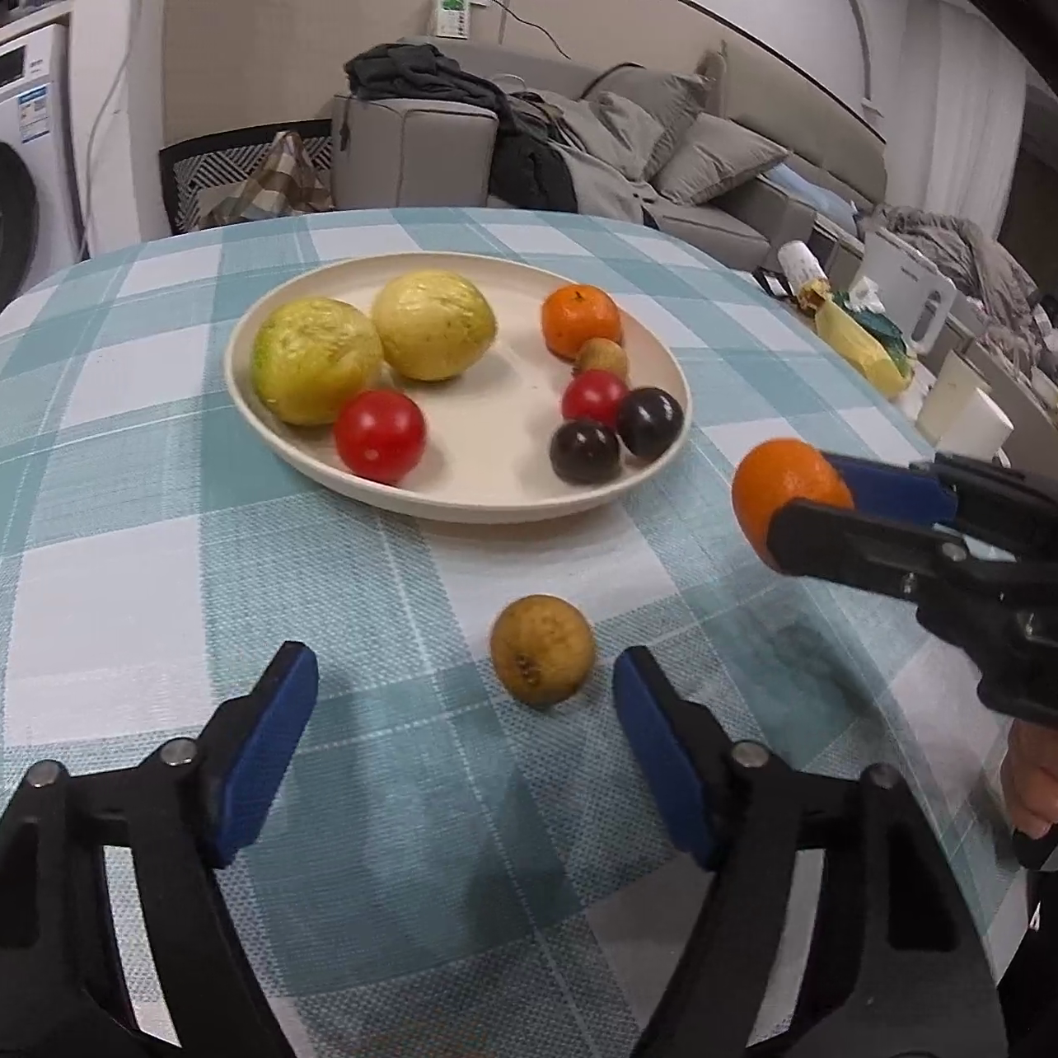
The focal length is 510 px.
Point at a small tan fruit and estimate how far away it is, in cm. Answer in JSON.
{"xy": [544, 648], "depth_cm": 11.6}
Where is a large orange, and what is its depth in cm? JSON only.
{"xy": [782, 470], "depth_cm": 11.3}
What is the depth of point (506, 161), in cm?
78.8
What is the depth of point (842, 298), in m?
0.551
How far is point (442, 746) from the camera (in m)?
0.120
